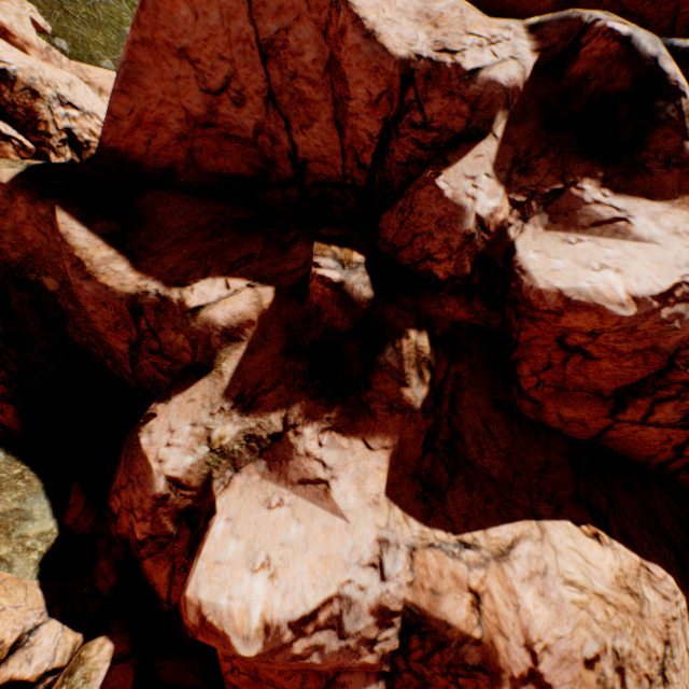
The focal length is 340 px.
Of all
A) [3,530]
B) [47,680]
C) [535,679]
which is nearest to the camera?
[535,679]

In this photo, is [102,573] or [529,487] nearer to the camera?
[529,487]

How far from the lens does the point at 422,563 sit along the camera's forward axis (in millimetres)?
11281

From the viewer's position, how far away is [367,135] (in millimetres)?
16812

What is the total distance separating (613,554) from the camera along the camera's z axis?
11586 mm

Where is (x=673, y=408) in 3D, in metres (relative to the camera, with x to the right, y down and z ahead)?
(12.09, 2.35, 12.66)

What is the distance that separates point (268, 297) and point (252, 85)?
35.9 feet

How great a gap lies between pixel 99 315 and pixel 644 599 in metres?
22.9

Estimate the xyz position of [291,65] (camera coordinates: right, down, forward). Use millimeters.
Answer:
(-2560, -13418, 16547)

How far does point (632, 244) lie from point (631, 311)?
3994mm

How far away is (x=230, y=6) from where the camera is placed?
15.6m

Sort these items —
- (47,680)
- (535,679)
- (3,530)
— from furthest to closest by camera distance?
1. (3,530)
2. (47,680)
3. (535,679)

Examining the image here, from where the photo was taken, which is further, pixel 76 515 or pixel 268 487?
pixel 76 515

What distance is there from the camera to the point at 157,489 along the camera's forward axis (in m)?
12.9

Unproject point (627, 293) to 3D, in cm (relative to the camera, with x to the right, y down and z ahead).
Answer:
(956, -173, 1166)

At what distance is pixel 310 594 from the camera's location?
422 inches

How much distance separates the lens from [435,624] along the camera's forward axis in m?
10.3

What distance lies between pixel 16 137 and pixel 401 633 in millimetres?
26981

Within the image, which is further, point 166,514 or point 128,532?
point 128,532

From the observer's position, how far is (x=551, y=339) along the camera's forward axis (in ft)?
42.4

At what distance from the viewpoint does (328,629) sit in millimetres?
10320

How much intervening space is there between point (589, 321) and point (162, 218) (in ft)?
61.7

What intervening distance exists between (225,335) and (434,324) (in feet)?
29.3
